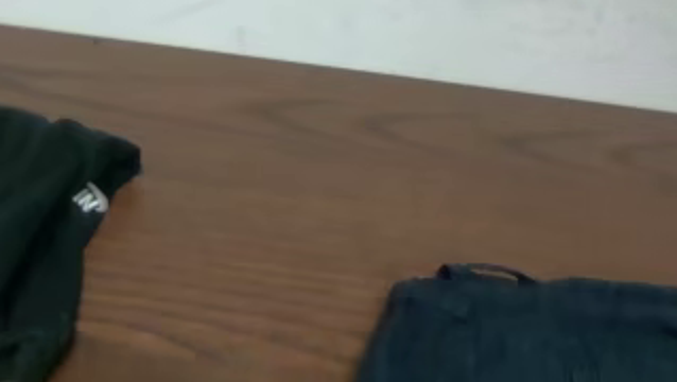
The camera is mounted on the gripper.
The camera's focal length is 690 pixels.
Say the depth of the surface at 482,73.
0.600 m
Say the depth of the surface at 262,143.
0.479 m
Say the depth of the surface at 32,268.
0.334 m
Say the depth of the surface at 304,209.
0.423 m
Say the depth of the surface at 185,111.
0.501 m
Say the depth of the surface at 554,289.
0.363 m
